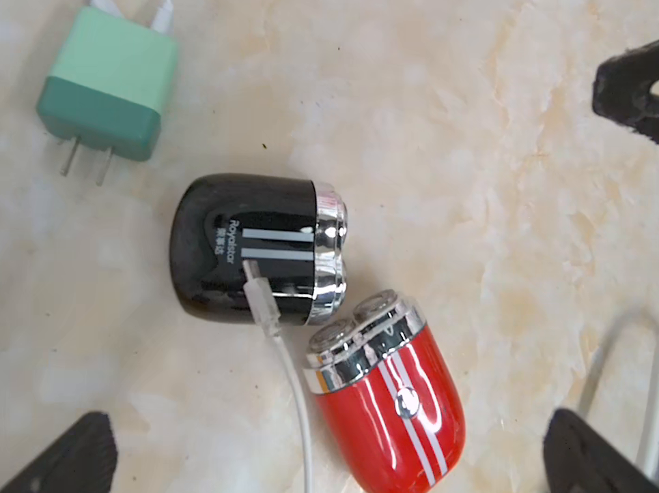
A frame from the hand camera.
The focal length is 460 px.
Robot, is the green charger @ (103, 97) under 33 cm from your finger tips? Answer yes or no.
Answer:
Yes.
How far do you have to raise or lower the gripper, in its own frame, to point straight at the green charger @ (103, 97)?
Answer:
3.6 cm up.
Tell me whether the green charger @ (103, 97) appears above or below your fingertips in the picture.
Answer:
Above.
